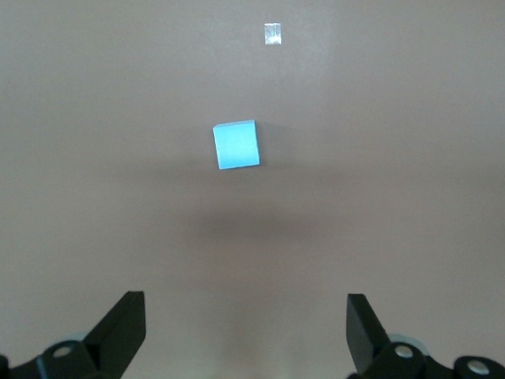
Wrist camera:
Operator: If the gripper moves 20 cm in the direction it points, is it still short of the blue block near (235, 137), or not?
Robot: yes
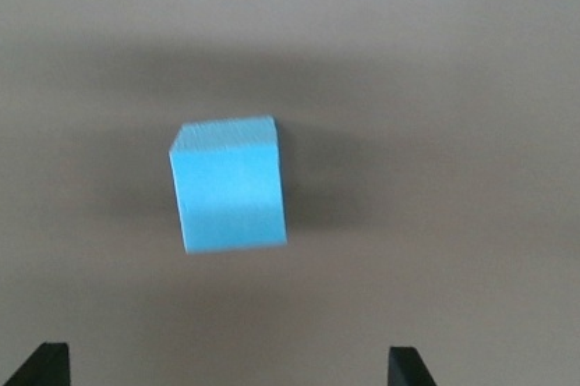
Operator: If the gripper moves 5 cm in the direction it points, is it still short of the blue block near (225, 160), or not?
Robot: yes
